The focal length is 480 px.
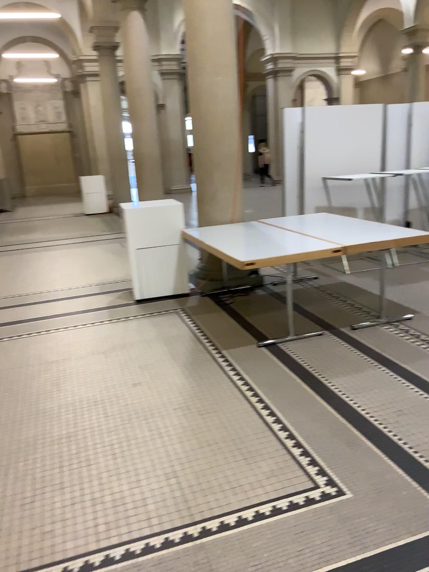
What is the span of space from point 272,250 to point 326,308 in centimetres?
109

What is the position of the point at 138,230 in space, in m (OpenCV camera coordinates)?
(-0.77, -0.51, 4.88)

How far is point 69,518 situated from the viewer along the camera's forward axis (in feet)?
6.85

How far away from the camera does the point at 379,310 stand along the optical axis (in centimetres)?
430

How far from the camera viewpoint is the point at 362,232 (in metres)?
4.21

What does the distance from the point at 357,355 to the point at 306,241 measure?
1012 mm

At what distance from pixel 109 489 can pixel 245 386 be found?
3.76ft

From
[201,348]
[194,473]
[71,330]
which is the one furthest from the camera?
[71,330]

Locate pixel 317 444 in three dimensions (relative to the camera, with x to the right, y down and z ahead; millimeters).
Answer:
(537, 853, 2461)

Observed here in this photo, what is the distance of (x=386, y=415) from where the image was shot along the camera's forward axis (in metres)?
2.66

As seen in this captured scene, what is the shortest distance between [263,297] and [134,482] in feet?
9.17

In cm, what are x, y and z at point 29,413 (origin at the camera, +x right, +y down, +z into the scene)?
(-114, 83, 295)

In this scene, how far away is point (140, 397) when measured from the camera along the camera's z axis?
3059 millimetres

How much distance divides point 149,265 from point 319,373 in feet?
7.52

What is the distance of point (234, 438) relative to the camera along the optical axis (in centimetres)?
258

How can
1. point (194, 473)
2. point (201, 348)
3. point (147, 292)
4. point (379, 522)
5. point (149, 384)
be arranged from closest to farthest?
point (379, 522) → point (194, 473) → point (149, 384) → point (201, 348) → point (147, 292)

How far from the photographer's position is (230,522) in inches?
78.8

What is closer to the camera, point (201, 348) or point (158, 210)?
point (201, 348)

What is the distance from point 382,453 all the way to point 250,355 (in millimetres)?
1358

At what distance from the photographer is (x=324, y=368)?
3.27m

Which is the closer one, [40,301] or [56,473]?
[56,473]

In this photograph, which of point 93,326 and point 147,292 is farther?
point 147,292

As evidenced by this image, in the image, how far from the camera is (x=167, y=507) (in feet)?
6.93
